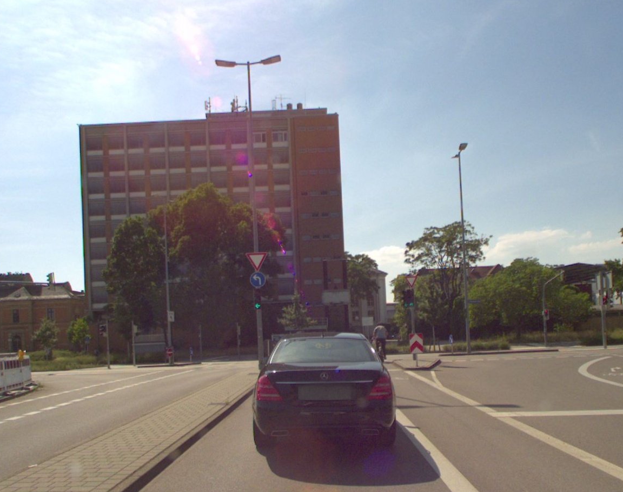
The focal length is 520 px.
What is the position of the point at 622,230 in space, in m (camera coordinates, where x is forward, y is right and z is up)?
(54.69, 32.01, 1.48)

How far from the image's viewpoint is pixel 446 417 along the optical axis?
8.71 m

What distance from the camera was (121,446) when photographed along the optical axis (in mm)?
6272

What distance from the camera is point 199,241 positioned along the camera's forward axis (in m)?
58.5

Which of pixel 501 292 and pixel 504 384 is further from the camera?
pixel 501 292

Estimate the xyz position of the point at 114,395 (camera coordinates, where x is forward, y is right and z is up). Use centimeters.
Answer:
(1412, -548, -409)

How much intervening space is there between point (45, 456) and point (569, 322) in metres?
63.2

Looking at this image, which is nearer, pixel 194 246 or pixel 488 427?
pixel 488 427

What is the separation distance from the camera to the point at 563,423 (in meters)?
7.92

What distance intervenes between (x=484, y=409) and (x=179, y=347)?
6619 centimetres

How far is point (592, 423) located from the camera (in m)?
7.93

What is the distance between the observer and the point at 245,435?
24.4 feet

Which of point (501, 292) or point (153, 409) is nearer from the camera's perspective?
point (153, 409)

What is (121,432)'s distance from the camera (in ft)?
24.2

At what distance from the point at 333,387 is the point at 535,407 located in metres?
5.56

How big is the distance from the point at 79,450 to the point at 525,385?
11308mm

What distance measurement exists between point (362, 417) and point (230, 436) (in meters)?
2.38

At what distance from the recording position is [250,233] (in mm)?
60345

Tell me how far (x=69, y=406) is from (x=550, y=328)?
2207 inches

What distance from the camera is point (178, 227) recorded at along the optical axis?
6032 centimetres

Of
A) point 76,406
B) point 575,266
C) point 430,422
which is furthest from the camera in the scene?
point 575,266

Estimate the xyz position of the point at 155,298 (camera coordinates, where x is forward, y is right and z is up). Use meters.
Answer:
(55.84, -16.65, -5.67)

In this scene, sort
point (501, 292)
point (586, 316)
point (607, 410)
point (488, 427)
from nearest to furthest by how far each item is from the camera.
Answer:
point (488, 427) < point (607, 410) < point (501, 292) < point (586, 316)
